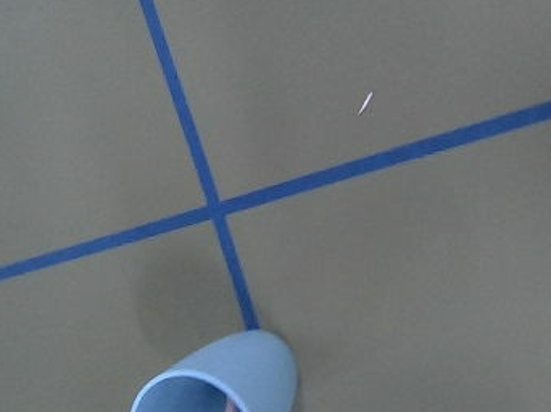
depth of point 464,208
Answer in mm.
Its depth is about 444 millimetres.
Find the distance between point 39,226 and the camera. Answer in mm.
558 millimetres, roughly.
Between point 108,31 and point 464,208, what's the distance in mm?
Best guess: 266 millimetres.
